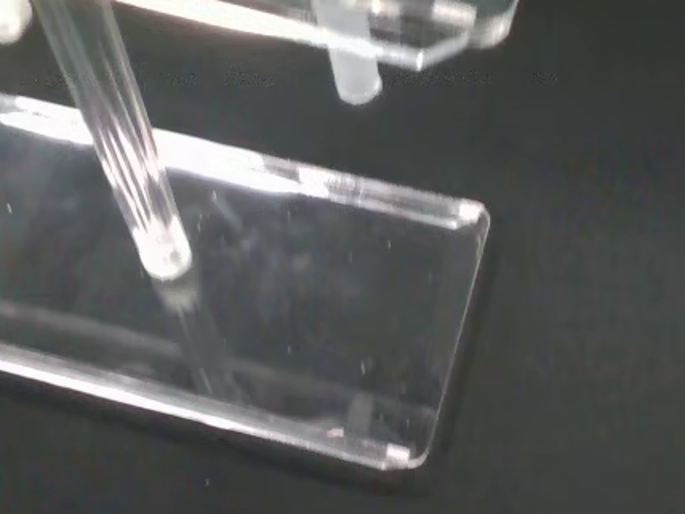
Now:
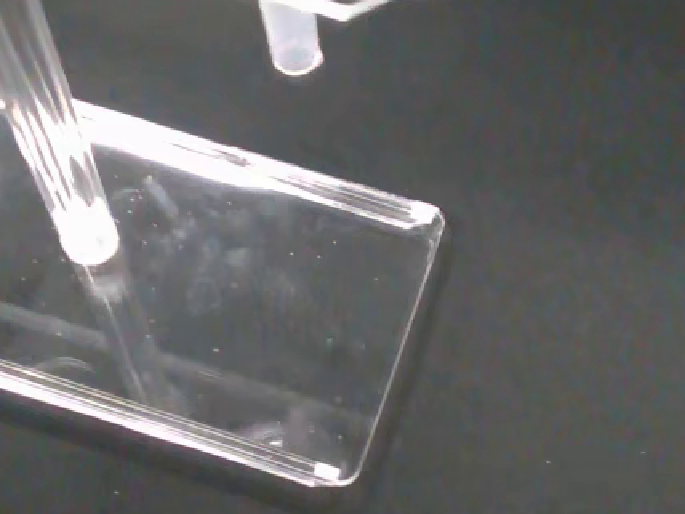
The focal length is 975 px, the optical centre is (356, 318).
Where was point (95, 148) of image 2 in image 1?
[167, 171]
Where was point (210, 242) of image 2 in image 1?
[274, 251]
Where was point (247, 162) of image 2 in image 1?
[302, 175]
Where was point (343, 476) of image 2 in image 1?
[413, 456]
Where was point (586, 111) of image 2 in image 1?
[616, 108]
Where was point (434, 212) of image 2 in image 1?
[480, 210]
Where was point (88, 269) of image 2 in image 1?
[164, 282]
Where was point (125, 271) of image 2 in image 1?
[197, 282]
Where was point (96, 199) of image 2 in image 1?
[172, 217]
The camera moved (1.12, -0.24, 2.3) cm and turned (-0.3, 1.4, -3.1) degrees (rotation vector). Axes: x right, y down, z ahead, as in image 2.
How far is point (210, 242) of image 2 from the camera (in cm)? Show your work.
Match in image 1: (274, 251)
Lens distortion: small
Without the rotation = (274, 251) rotated by (0.3, -1.4, 3.1) degrees = (254, 241)
Parallax in x = 254 - 210 = 44 px
Pixels from centre = 254 - 356 = -102 px
Depth = (focal length * move right - pixels from centre * move ahead) / parallax = (975 * 1.12 - (-102) * 2.3) / 44 = (1092 - (-234.6)) / 44 = 1326.6 / 44 = 30.1 cm
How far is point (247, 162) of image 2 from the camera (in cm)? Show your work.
Match in image 1: (302, 175)
Lens distortion: small
Without the rotation = (302, 175) rotated by (0.3, -1.4, 3.1) degrees = (286, 166)
Parallax in x = 286 - 247 = 39 px
Pixels from centre = 286 - 356 = -70 px
Depth = (focal length * move right - pixels from centre * move ahead) / parallax = (975 * 1.12 - (-70) * 2.3) / 39 = (1092 - (-161)) / 39 = 1253 / 39 = 32.1 cm
